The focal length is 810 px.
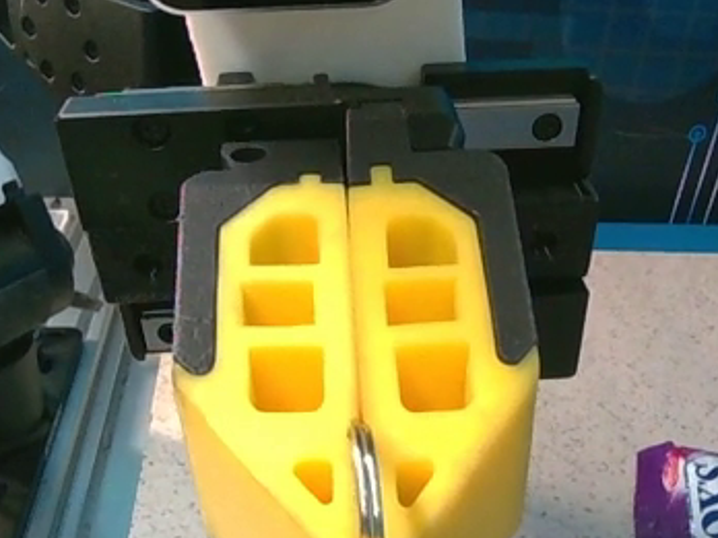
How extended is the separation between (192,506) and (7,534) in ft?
0.308

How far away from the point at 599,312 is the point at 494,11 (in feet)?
0.887

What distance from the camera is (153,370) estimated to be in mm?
543

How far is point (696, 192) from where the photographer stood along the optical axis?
2.638ft

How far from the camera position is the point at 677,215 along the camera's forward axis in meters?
0.817

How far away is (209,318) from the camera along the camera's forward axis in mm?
114

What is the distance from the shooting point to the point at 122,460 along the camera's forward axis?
47.3cm

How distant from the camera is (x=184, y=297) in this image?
11.6cm

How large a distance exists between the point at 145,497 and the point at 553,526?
0.748ft

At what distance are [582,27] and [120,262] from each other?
633 mm

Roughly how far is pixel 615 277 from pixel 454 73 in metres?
0.578

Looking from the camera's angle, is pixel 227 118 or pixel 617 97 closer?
pixel 227 118

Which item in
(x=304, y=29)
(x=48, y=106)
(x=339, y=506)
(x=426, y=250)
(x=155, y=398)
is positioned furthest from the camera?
(x=48, y=106)

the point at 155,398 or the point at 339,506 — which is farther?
the point at 155,398

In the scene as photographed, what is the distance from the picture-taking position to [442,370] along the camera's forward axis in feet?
0.367

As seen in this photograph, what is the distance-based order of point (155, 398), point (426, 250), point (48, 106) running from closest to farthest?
point (426, 250) → point (155, 398) → point (48, 106)

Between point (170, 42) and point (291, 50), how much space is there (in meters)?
0.091

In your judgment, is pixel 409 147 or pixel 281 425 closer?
pixel 281 425

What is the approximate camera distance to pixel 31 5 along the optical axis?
256mm

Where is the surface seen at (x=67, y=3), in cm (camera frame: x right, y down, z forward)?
(-8.9, -8.1, 24.7)

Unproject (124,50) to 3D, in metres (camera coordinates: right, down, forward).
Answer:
(-0.068, -0.063, 0.237)

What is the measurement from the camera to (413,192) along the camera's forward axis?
0.418 feet

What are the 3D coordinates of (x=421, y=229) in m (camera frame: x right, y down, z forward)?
(0.010, -0.006, 0.125)
